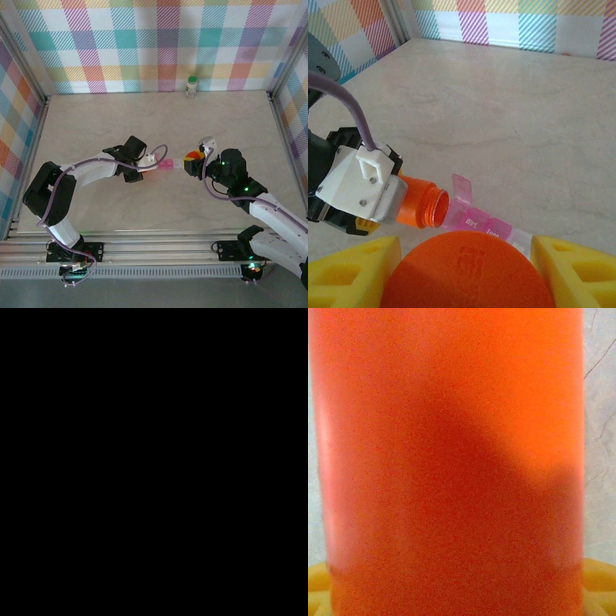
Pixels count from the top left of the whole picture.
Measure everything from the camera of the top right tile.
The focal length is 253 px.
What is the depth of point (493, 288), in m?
0.068
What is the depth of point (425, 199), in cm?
24.8
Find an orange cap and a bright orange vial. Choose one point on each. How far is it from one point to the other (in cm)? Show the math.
Orange cap: pixel (467, 263), depth ≈ 7.2 cm
Bright orange vial: pixel (417, 203), depth ≈ 24.2 cm
Gap across the image ≈ 4.4 cm
Depth gap = 24.2 − 7.2 = 17.0 cm
Total distance = √(gap across the image² + depth gap²) = √(4.4² + 17.0²) = 17.6 cm
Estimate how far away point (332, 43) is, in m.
0.698
